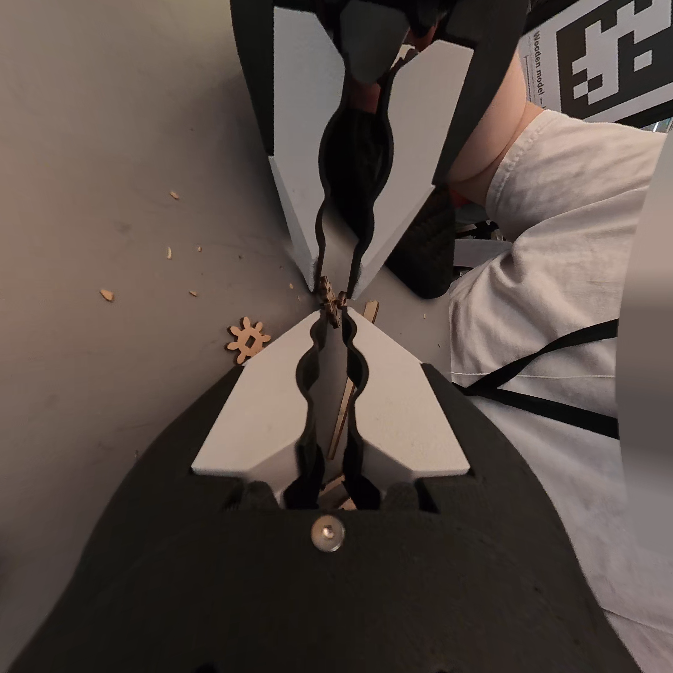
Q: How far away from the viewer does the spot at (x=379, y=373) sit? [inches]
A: Approximately 3.6 in.
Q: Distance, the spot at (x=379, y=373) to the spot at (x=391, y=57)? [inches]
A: roughly 5.2 in
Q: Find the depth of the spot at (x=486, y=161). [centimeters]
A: Somewhere near 31.2 cm.
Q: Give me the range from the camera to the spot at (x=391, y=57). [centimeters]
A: Close to 11.9 cm.
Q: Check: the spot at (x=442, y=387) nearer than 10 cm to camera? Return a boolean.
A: True
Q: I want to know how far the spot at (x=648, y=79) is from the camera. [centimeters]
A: Somewhere near 46.0 cm.
